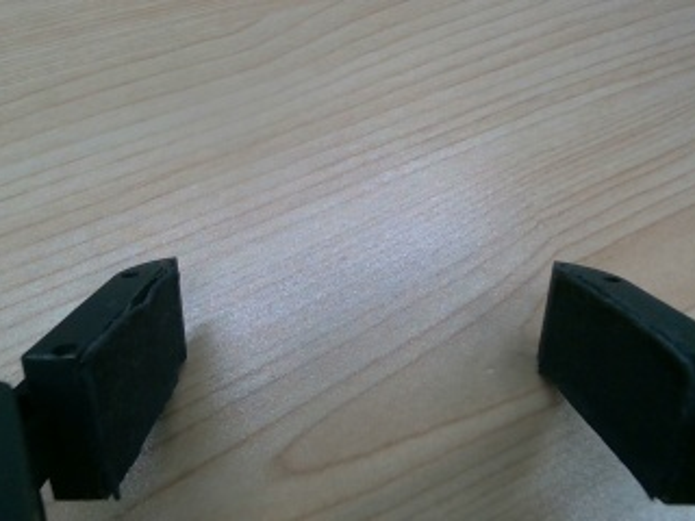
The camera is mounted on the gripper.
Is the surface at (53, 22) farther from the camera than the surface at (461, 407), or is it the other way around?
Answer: surface at (53, 22)
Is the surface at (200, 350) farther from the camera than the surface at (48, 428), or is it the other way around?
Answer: surface at (200, 350)
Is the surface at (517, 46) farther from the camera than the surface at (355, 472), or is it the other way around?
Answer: surface at (517, 46)
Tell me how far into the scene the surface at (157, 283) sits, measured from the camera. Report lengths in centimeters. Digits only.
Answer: 7.8
